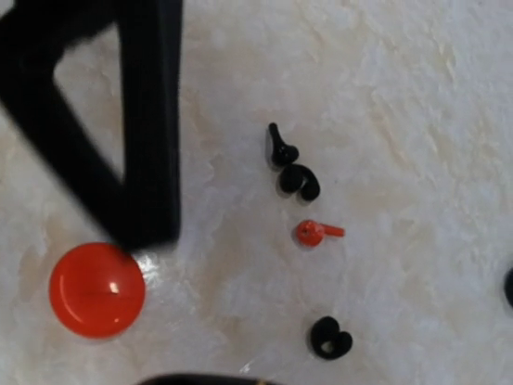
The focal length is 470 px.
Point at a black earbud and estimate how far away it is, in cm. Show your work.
Location: (330, 342)
Opposite edges: (315, 353), (340, 329)
Size in pixels = sqrt((340 - 315)**2 + (353 - 329)**2) = 35 px
Real size ~ 2.0 cm
Distance = focal length * real size / size in pixels = 470 * 2.0 / 35 = 26.9 cm
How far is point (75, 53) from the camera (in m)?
0.287
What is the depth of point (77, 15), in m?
0.108
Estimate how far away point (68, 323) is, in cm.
22.6
